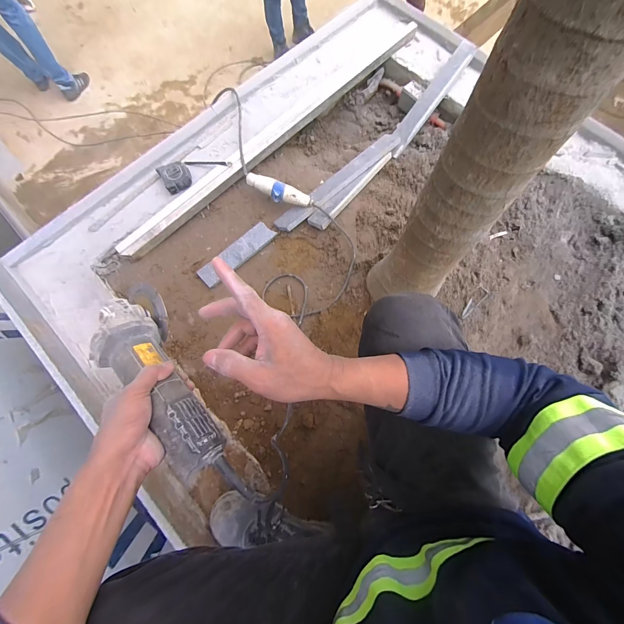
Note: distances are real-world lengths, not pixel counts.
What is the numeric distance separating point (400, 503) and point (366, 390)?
0.227 m

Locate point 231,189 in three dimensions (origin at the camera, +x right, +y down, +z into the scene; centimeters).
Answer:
(-25.7, -39.5, 91.5)

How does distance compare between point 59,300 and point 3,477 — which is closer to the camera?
point 3,477

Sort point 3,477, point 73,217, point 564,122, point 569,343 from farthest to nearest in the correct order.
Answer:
point 73,217, point 569,343, point 3,477, point 564,122

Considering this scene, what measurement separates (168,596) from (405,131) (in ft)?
3.927

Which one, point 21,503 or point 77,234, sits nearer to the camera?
point 21,503

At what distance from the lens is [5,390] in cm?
75.6

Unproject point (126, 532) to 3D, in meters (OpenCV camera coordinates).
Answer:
(-0.462, 0.549, 0.718)

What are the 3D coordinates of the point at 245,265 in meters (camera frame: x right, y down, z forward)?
(-0.204, -0.144, 0.879)

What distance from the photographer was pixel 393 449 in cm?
39.2

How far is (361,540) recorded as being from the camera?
0.409 m

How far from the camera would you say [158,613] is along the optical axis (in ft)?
0.823

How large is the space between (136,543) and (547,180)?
153.2cm

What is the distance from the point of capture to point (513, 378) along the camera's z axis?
280mm

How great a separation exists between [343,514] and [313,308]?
486 millimetres

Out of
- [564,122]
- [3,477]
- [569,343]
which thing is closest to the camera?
[564,122]

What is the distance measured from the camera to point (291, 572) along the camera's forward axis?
0.348 meters

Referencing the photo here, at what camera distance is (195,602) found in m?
0.268

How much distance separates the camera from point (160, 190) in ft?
2.857

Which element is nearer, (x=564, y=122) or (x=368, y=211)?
(x=564, y=122)

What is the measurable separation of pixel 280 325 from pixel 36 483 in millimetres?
800

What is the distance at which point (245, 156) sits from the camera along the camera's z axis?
2.857 ft

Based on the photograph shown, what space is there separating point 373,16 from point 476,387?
138.1 centimetres
